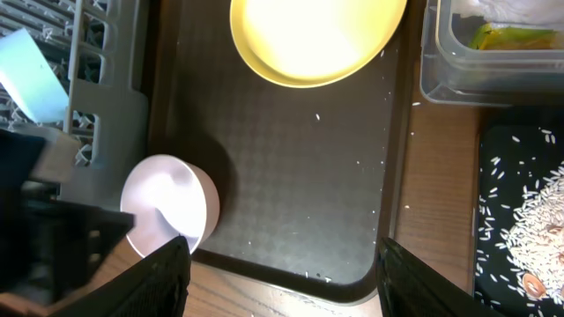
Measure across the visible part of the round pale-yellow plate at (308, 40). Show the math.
Physical span ≈ 15.9 cm
Edge pixels: (235, 44), (385, 44)
Apparent span = 385 - 235 = 150 px
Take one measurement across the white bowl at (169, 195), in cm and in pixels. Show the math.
Physical span ≈ 11.5 cm
Edge pixels: (121, 208), (218, 200)
Apparent span = √((218 - 121)² + (208 - 200)²) = 97 px
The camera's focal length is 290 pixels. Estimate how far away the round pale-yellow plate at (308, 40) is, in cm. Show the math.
Distance from the camera = focal length × physical span / apparent span = 290 × 15.9 / 150 = 30.7 cm
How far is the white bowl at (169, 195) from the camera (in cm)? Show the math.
Distance from the camera = focal length × physical span / apparent span = 290 × 11.5 / 97 = 34.4 cm
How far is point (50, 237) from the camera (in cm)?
20.4
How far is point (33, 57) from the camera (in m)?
0.311
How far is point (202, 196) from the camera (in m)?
0.297
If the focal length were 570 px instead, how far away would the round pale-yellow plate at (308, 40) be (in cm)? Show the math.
Distance from the camera = focal length × physical span / apparent span = 570 × 15.9 / 150 = 60.4 cm
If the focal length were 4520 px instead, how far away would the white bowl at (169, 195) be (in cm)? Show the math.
Distance from the camera = focal length × physical span / apparent span = 4520 × 11.5 / 97 = 535.9 cm
